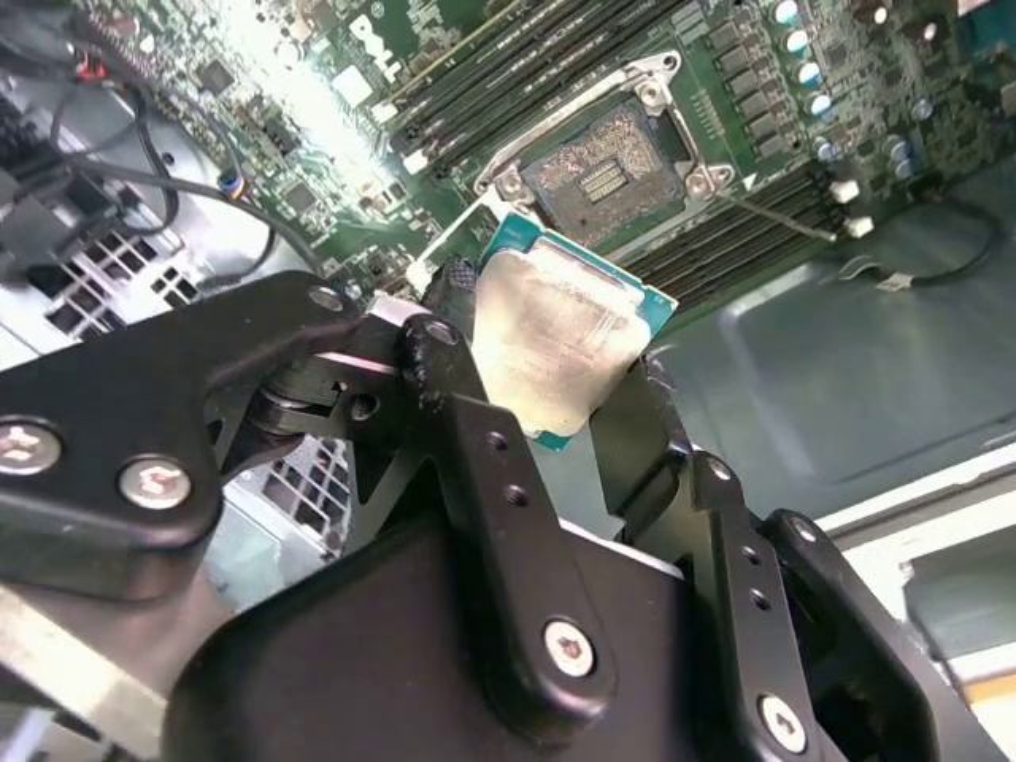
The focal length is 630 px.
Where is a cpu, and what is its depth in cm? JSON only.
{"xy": [556, 340], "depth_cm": 14.6}
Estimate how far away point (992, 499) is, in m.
0.193
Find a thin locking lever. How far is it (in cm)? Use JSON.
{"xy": [796, 223], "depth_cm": 29.3}
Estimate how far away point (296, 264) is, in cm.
33.0
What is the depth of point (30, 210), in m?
0.222
